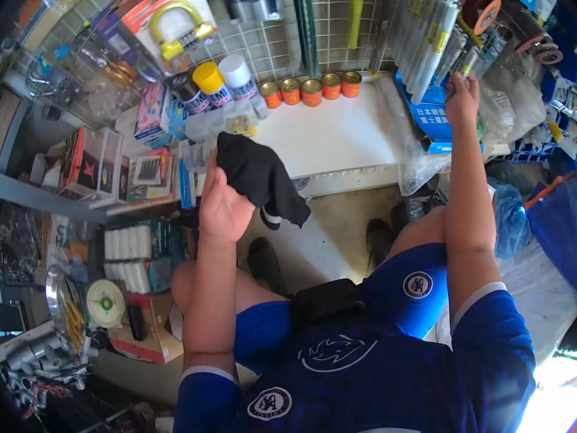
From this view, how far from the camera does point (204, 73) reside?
409 millimetres

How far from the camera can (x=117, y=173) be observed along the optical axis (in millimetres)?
560

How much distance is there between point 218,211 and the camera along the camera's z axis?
0.978 ft

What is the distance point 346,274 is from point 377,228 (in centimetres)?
22.3

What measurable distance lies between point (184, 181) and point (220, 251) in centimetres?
34.6

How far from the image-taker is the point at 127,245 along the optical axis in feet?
1.73

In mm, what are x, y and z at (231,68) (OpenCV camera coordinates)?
(-132, -335, 411)

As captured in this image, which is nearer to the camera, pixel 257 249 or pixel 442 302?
pixel 442 302

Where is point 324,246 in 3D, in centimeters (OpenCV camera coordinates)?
(14.6, 12.3, 90.3)

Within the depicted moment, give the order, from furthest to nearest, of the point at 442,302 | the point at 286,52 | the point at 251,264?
the point at 251,264 > the point at 286,52 > the point at 442,302

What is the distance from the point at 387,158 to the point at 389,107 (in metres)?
0.16

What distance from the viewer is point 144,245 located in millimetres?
540

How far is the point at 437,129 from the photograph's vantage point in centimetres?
47.4

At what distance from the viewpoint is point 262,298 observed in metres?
0.48

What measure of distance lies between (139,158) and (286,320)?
625mm

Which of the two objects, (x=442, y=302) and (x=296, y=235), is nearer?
(x=442, y=302)

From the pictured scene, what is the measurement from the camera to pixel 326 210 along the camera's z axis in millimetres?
907

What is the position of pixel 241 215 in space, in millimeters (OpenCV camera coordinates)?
(-73, -2, 342)

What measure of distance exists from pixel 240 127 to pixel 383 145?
0.39m

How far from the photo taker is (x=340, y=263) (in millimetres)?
879

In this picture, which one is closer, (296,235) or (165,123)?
(165,123)

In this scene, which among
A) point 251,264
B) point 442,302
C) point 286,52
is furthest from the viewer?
point 251,264

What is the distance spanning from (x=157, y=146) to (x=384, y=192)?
843mm
